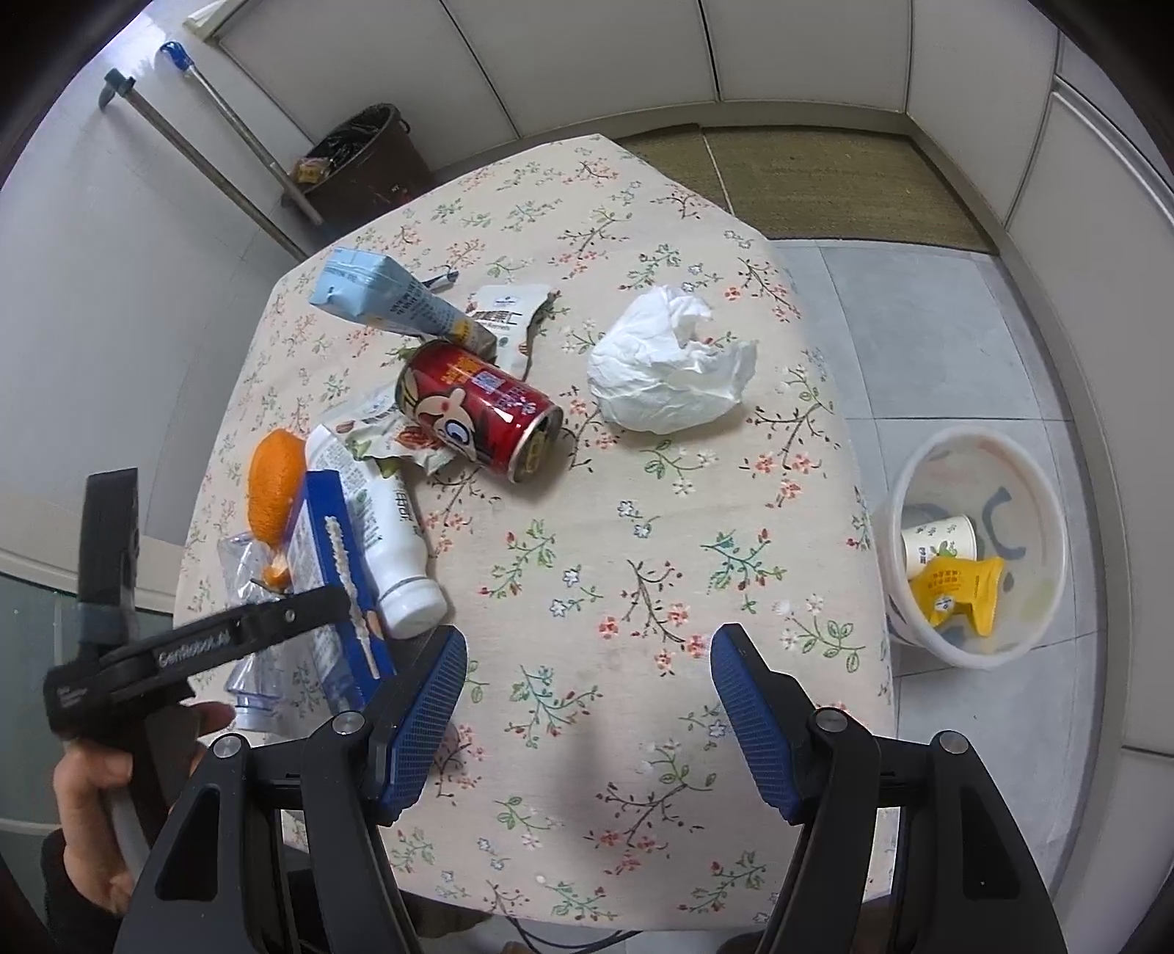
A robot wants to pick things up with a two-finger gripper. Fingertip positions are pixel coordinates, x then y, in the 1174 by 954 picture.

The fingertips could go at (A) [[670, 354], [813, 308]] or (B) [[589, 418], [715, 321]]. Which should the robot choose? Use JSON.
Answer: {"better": "B", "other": "finger_hits_object"}

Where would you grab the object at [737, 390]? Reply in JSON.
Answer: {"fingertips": [[594, 424], [727, 332]]}

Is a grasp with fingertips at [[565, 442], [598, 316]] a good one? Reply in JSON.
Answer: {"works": false, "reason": "finger_hits_object"}

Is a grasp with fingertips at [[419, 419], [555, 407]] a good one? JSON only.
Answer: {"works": false, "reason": "slips"}

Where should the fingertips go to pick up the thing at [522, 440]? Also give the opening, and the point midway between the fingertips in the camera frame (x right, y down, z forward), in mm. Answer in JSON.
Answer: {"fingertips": [[349, 372], [410, 247]], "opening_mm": 81, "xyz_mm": [-106, -107, 193]}

